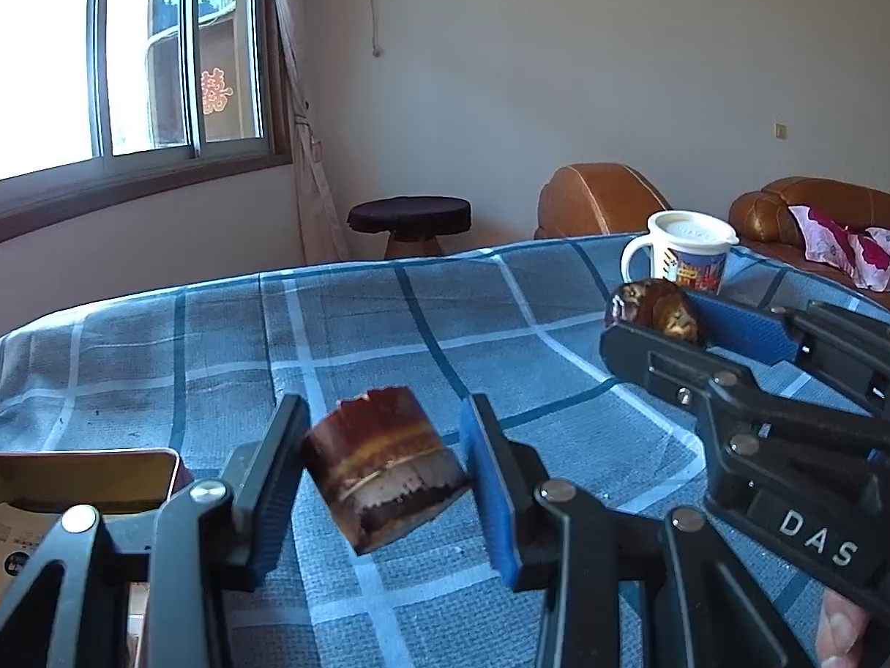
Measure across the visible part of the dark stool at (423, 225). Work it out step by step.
True size ≈ 54.6 cm
Edge pixels: (355, 230), (470, 222)
Size in the image = √((470 - 355)² + (230 - 222)²) = 115 px
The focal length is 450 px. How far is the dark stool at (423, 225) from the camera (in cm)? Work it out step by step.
Depth = focal length × true size / size in the image = 450 × 54.6 / 115 = 213.7 cm
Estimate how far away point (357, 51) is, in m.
2.312
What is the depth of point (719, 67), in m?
1.776
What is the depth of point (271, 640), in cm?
13.9
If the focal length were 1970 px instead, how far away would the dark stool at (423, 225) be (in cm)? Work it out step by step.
Depth = focal length × true size / size in the image = 1970 × 54.6 / 115 = 935.3 cm
